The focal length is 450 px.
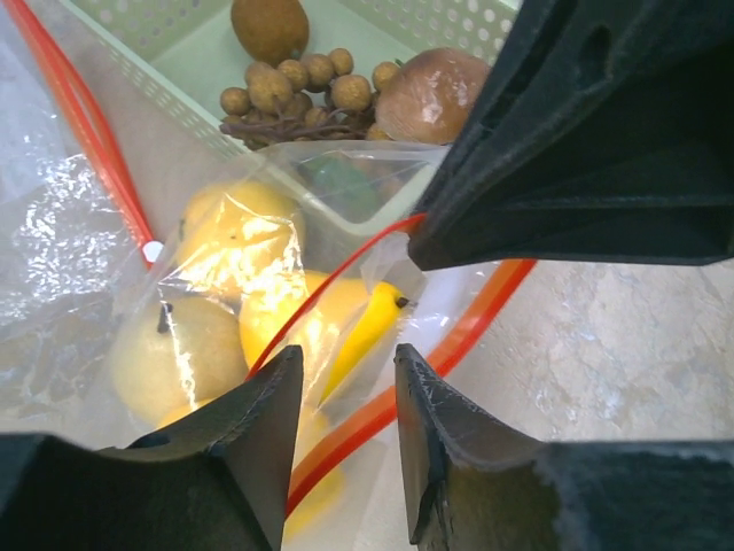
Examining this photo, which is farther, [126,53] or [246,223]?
[126,53]

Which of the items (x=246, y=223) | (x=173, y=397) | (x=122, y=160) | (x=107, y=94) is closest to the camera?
(x=173, y=397)

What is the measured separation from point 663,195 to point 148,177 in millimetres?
356

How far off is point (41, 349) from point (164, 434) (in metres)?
0.29

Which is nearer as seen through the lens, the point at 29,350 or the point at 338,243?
the point at 338,243

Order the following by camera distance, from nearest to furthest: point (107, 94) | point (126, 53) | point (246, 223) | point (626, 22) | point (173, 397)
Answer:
point (626, 22), point (173, 397), point (246, 223), point (126, 53), point (107, 94)

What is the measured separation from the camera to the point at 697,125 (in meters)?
0.09

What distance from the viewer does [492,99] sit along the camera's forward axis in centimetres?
9.9

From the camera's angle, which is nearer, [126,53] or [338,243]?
[338,243]

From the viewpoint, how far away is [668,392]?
0.984 ft

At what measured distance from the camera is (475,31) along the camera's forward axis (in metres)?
0.34

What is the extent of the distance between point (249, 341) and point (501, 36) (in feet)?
0.93

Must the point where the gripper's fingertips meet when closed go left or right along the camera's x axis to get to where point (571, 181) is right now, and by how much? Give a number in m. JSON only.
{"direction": "right", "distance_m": 0.054}

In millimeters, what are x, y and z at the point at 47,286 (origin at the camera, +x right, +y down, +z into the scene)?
(-233, 5, 316)

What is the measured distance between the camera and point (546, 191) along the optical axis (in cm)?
10.4

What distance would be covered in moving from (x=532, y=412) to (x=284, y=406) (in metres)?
0.23

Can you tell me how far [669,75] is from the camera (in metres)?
0.07

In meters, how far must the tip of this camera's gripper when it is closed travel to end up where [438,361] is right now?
0.04

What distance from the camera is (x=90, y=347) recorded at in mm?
303

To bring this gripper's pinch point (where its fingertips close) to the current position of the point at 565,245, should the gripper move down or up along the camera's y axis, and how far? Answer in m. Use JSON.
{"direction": "up", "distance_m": 0.034}

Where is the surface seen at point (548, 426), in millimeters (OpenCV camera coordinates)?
(115, 96, 291)

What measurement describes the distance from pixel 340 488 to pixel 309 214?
163 millimetres

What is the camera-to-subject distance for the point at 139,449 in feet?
0.22

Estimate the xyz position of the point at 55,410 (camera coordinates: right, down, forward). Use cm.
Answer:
(-20.7, 8.5, 28.8)

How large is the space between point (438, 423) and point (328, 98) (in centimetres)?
28.5

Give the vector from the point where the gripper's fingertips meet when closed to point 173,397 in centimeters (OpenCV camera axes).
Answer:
(-9.0, 3.3, 6.9)

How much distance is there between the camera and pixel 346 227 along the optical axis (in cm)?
24.6
